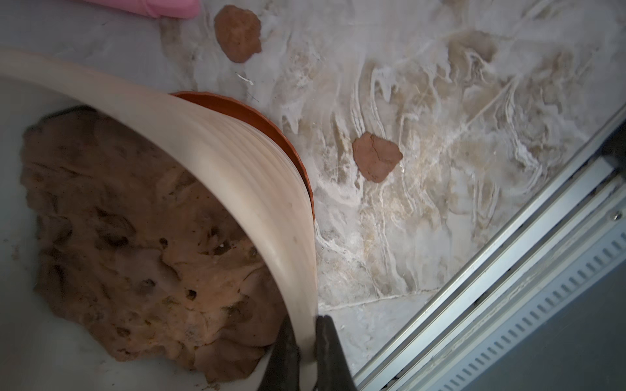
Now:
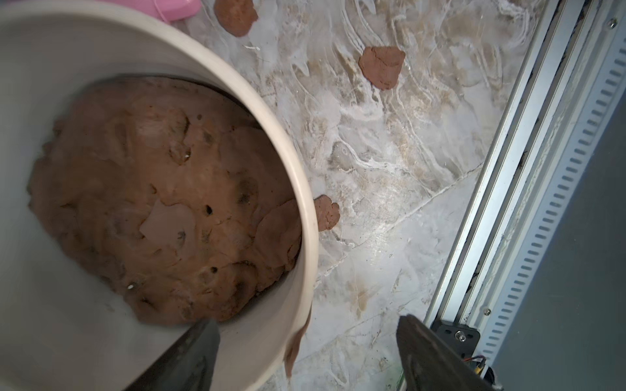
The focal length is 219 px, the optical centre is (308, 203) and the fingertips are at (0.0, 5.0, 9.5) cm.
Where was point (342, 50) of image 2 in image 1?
[340, 123]
